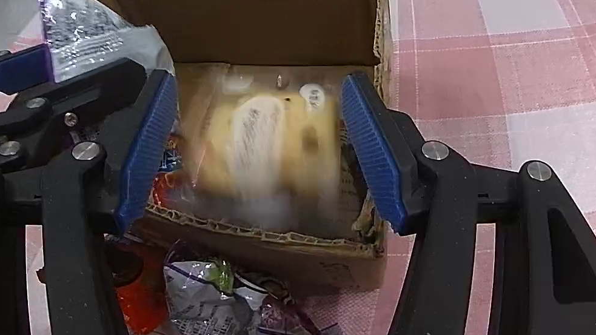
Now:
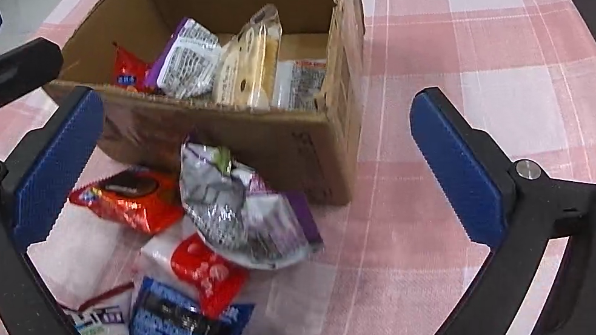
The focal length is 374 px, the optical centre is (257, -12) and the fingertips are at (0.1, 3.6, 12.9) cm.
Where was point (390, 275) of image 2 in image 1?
out of view
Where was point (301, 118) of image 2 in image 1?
[337, 252]
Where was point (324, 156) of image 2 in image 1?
[358, 272]
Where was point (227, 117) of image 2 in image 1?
[228, 234]
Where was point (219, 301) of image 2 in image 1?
out of view
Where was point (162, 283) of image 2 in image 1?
out of view
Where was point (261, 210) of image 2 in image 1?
out of view
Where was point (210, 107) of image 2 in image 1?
[203, 225]
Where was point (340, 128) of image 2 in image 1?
[387, 243]
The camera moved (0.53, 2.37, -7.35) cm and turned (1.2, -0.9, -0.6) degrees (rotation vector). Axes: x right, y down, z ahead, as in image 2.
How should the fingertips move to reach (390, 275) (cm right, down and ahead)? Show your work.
In image 1: out of view, so can't triangulate
Estimated depth: about 16.7 cm
Right of the camera: about 8.1 cm
Down from the camera: about 17.6 cm
From the fingertips = (right, down, depth) - fingertips = (8.1, 17.6, 16.7) - (0.1, 3.6, 12.9) = (8.0, 14.0, 3.8) cm
Would closing now pinch that exact spot? no
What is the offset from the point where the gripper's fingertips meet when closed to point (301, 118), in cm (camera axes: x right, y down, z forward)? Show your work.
In image 1: (337, 252)
Lens distortion: too large to triangulate
Estimated depth: about 16.2 cm
Right of the camera: about 2.0 cm
Down from the camera: about 5.9 cm
From the fingertips = (right, down, depth) - fingertips = (2.0, 5.9, 16.2) - (0.1, 3.6, 12.9) = (1.9, 2.3, 3.3) cm
Would closing now pinch that exact spot? no
